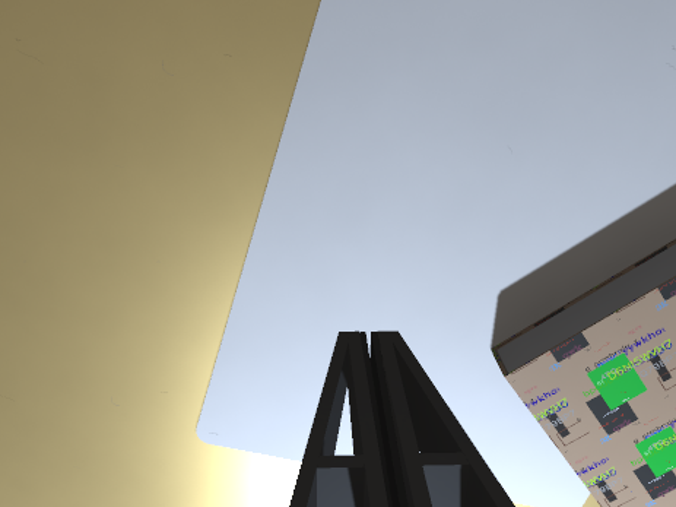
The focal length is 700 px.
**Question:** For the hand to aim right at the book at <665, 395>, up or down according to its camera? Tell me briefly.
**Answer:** Down in the wrist-cam view.

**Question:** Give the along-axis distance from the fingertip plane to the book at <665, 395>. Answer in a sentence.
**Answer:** That'd be 19.0 centimeters.

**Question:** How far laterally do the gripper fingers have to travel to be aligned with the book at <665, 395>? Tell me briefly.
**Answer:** About 17.6 centimeters right, I think.

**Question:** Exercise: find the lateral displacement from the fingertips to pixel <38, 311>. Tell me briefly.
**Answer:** Approximately 14.0 centimeters left.

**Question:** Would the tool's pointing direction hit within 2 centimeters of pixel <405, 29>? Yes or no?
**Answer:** No.

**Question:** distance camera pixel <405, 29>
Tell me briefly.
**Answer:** Roughly 30.1 centimeters from the viewpoint.

